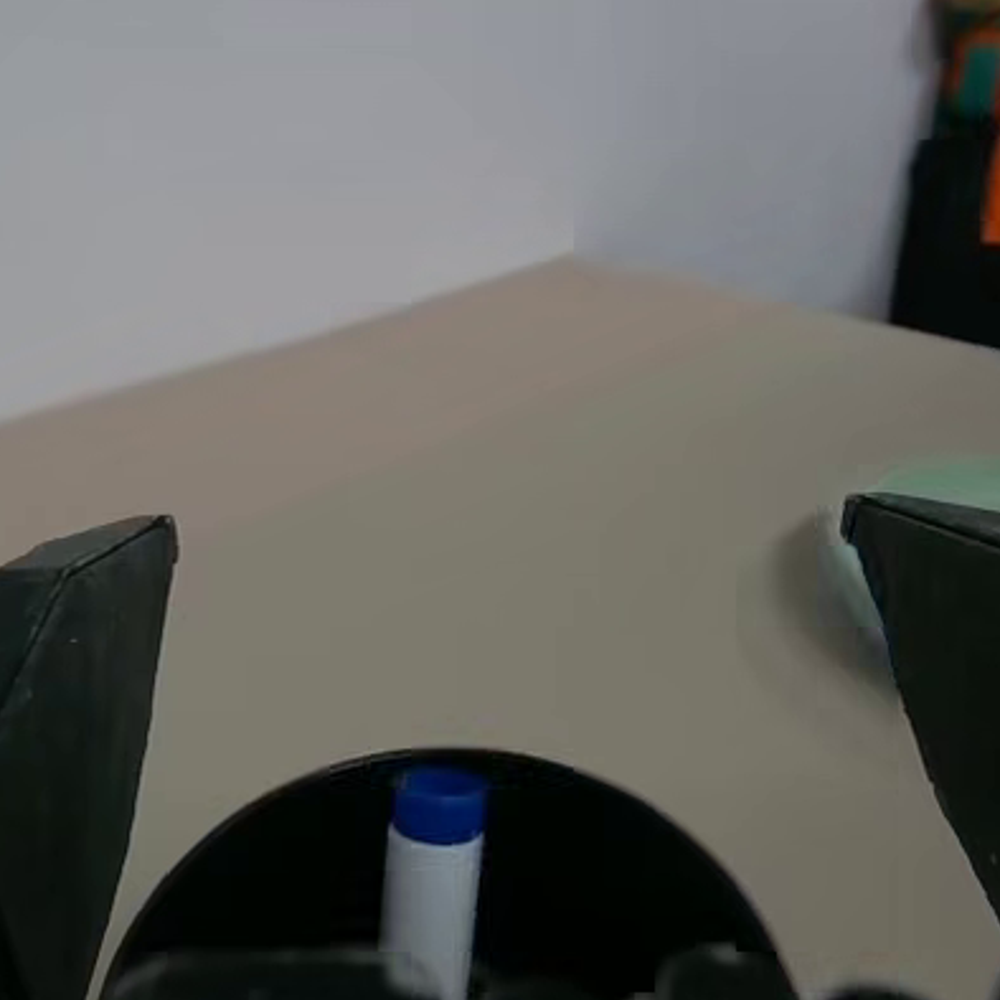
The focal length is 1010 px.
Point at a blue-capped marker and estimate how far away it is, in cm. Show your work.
Position in the image: (437, 831)
Endpoints: (384, 893), (475, 902)
Apparent size = √((475 - 384)² + (902 - 893)²) = 91 px
Actual size ≈ 1.8 cm
Depth = focal length × actual size / apparent size = 1010 × 1.8 / 91 = 20.0 cm
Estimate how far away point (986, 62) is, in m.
1.060
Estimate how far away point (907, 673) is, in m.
0.092
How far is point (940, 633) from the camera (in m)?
0.087
